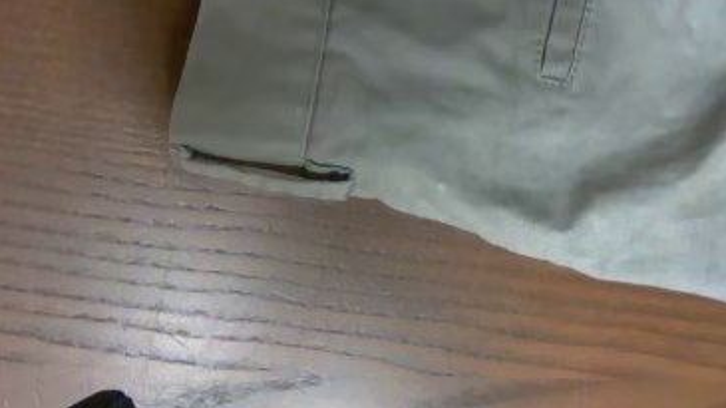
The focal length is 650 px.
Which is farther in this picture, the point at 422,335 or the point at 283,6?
the point at 422,335

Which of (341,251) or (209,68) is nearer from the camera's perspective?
(209,68)

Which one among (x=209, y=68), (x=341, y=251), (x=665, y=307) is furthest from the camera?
(x=665, y=307)

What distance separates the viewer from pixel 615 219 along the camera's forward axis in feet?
0.74

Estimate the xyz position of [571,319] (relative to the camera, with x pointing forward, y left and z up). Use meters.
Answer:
(0.238, -0.079, -0.044)

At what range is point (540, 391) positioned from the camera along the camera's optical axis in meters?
0.24

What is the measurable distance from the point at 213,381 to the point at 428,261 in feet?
0.27

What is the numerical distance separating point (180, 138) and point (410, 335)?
0.10 m

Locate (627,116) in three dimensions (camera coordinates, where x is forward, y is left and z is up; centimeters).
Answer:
(22.0, -9.5, 3.1)

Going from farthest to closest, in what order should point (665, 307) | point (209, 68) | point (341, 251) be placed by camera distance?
1. point (665, 307)
2. point (341, 251)
3. point (209, 68)

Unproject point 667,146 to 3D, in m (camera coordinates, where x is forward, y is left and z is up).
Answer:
(0.224, -0.111, 0.021)

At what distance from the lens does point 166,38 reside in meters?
0.20

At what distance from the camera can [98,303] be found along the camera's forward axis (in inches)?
8.39

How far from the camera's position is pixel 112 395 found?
96 mm

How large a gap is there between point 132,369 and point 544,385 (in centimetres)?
14.5

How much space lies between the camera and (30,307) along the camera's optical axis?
0.21 metres

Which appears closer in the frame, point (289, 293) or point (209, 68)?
point (209, 68)

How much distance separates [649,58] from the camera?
21.8 cm

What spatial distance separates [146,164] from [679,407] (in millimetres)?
223

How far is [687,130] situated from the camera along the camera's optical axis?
224 millimetres

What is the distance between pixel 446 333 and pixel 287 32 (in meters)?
0.12

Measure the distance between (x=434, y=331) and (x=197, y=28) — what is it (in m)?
0.13

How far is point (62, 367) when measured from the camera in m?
0.21
